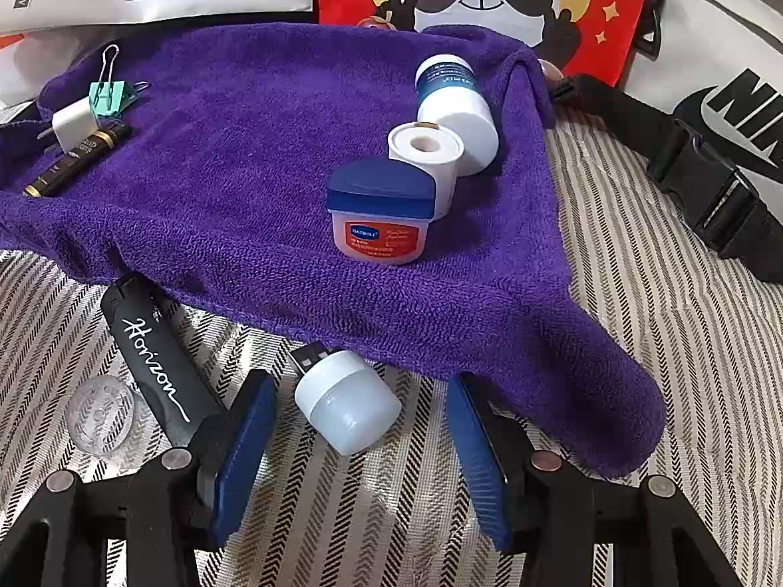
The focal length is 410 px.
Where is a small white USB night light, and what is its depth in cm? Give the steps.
Location: (350, 401)
Edge pixels: (308, 422), (371, 366)
Apparent span = sqrt((371 - 308)**2 + (422 - 366)**2) = 84 px
Actual span ~ 2.3 cm
Distance = focal length * actual span / apparent span = 410 * 2.3 / 84 = 11.2 cm
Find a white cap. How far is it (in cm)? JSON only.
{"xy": [423, 151], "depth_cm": 15.8}
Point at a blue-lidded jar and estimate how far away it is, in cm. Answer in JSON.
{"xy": [380, 218], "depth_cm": 13.2}
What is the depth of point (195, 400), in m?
0.107
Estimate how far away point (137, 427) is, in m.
0.113
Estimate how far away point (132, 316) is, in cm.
12.4
